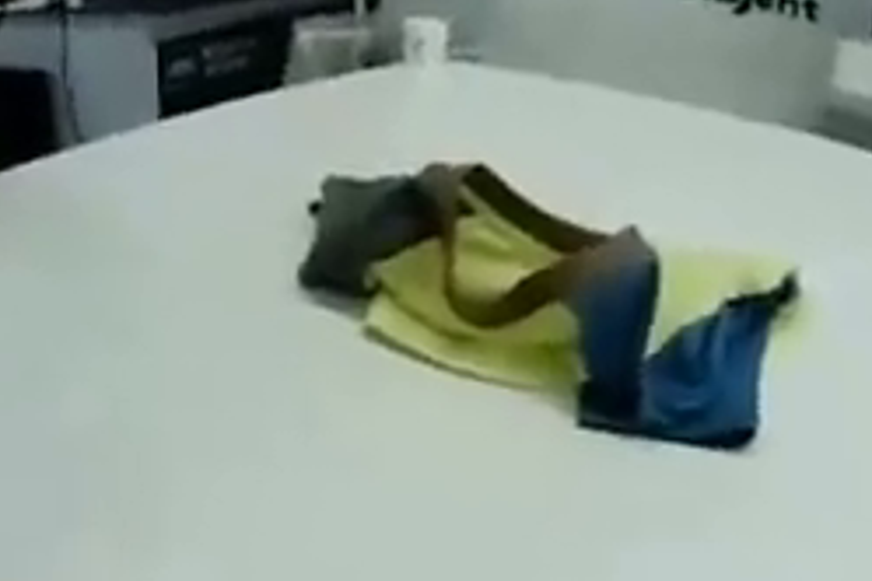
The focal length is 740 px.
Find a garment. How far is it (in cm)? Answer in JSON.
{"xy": [642, 330], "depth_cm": 32.0}
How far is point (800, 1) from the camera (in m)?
2.21
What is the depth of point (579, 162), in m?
0.72
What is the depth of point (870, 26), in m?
2.10
